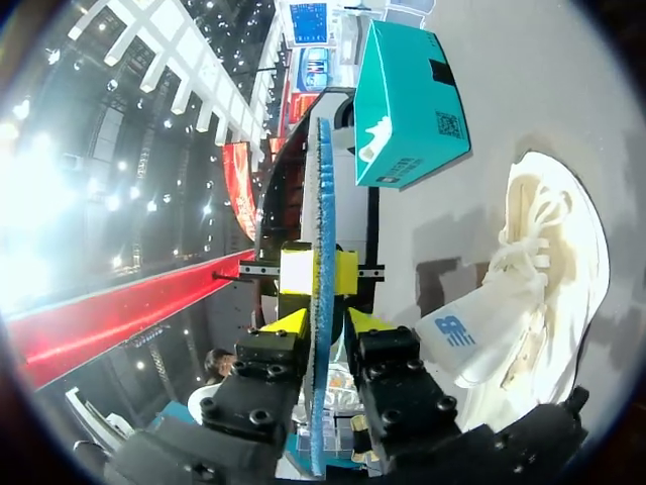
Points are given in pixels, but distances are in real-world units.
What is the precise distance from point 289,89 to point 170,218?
550.2 centimetres

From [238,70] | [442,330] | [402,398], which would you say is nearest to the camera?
[402,398]

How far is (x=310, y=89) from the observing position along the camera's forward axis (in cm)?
581.7

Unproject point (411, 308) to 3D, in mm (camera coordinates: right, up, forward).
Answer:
(216, -195, 496)

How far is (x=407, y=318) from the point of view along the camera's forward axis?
512 mm

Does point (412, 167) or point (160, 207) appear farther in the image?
point (160, 207)

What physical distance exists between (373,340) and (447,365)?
57 mm

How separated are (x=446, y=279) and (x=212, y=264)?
22.453 feet

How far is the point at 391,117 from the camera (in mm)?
260

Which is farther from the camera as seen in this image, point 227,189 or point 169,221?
point 227,189

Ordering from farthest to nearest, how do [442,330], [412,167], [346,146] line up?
[346,146] → [412,167] → [442,330]

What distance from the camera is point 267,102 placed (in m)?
6.265

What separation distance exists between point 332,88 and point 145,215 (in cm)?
477.4

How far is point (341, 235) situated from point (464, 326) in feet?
8.136

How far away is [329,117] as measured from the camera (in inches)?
99.51

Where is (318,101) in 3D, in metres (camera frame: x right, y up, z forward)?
(-0.122, 1.811, 2.561)

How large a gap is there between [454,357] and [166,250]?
6059 mm

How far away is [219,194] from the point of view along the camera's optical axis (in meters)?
6.100

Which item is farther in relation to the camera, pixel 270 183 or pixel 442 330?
pixel 270 183

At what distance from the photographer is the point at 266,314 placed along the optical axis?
8.521 ft

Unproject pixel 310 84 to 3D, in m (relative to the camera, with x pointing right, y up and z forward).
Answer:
(-0.546, 4.792, 5.706)

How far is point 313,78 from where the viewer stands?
222.16 inches

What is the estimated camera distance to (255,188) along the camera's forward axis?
20.024ft
